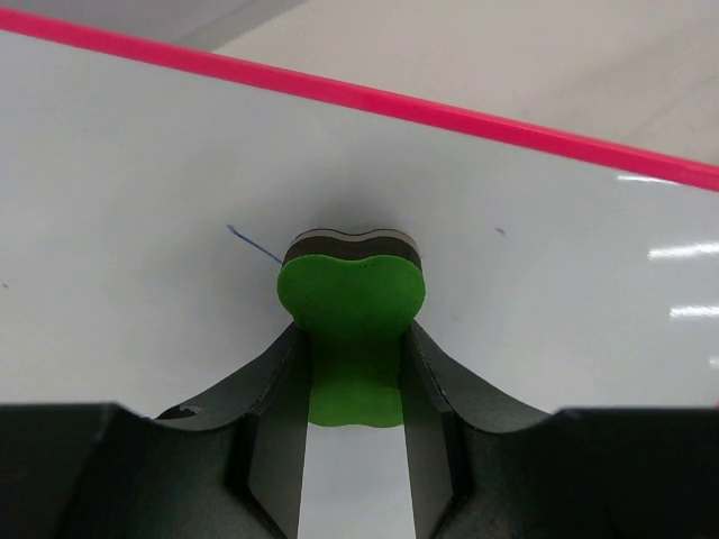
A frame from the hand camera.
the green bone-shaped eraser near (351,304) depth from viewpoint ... 5 in
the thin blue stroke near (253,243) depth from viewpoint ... 6 in
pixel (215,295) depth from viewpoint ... 6 in
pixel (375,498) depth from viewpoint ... 8 in
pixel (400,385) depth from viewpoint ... 6 in
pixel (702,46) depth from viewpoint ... 11 in
